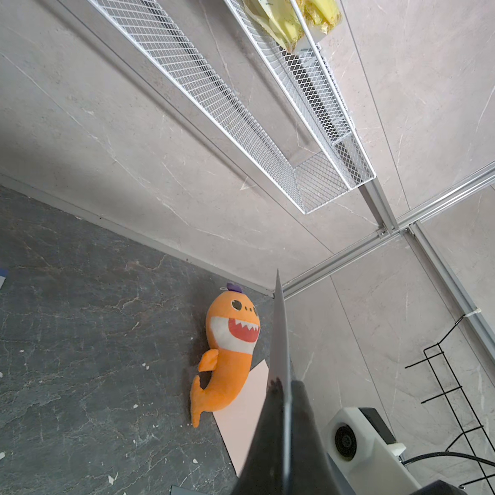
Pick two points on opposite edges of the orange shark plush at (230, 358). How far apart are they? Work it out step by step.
Physical size ≈ 8.5 cm
Edges: (204, 353), (251, 363)
Size in the image = √((251 - 204)² + (363 - 353)²) = 48 px
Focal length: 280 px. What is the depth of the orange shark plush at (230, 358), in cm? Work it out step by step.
Depth = focal length · physical size / size in the image = 280 · 8.5 / 48 = 49.6 cm
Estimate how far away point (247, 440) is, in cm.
52.2
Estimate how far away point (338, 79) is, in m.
0.443
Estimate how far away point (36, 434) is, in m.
0.288
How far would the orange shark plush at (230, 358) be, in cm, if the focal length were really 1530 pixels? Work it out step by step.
Depth = focal length · physical size / size in the image = 1530 · 8.5 / 48 = 270.9 cm
